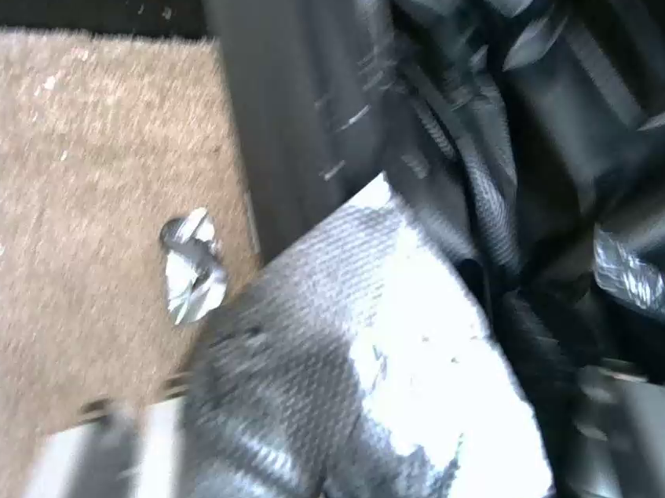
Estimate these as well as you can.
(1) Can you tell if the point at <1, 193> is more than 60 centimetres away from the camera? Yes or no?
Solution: No
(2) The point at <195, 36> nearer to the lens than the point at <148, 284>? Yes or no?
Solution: No
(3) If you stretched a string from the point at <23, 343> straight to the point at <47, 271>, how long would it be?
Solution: The distance is about 4.6 centimetres.
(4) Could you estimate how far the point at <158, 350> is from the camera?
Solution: It's about 32.9 centimetres away.
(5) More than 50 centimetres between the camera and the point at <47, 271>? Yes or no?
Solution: No
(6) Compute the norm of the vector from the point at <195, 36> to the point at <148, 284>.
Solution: Approximately 21.5 centimetres.
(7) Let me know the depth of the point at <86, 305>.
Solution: It's about 32.5 centimetres away.
